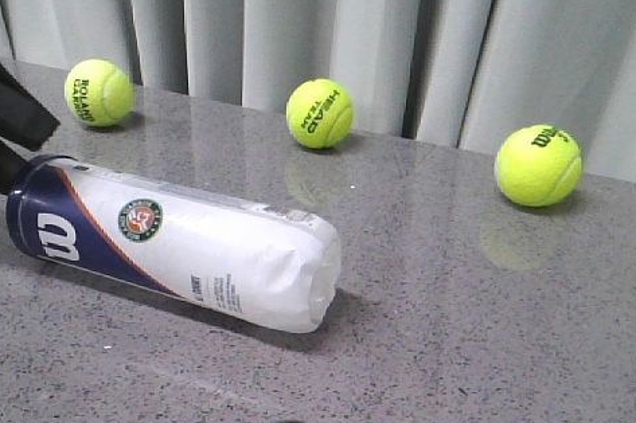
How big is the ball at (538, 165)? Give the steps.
True span ≈ 6.6 cm
Edges: (538, 125), (538, 206)
Span in the image = 206 − 125 = 81 px
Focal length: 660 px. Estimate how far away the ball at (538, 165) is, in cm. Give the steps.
Distance = focal length × true span / span in the image = 660 × 6.6 / 81 = 53.8 cm
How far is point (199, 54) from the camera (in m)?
0.77
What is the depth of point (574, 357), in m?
0.41
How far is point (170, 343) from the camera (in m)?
0.41
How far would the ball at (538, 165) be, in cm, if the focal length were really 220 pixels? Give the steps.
Distance = focal length × true span / span in the image = 220 × 6.6 / 81 = 17.9 cm
